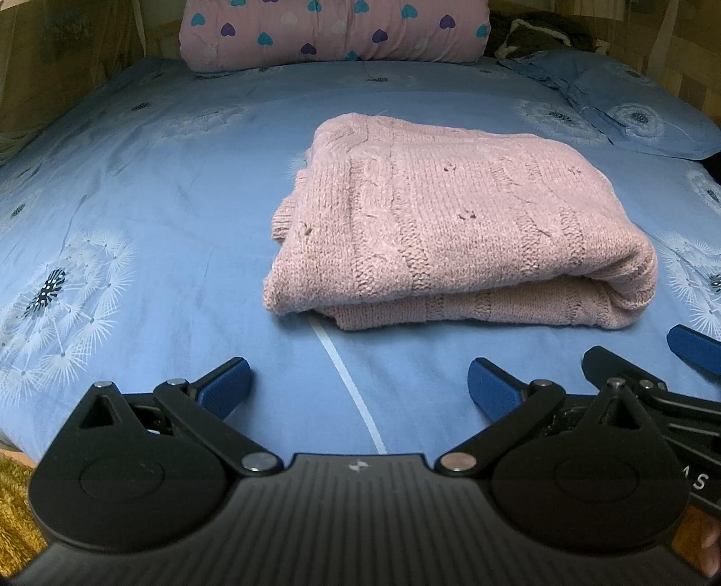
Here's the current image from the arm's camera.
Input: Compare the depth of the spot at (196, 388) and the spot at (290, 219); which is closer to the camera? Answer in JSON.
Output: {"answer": "spot at (196, 388)"}
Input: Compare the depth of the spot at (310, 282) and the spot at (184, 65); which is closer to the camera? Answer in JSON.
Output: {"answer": "spot at (310, 282)"}
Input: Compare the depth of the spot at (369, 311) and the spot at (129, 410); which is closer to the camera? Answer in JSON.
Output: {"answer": "spot at (129, 410)"}
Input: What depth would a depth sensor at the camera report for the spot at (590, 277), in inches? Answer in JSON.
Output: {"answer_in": 5.7}
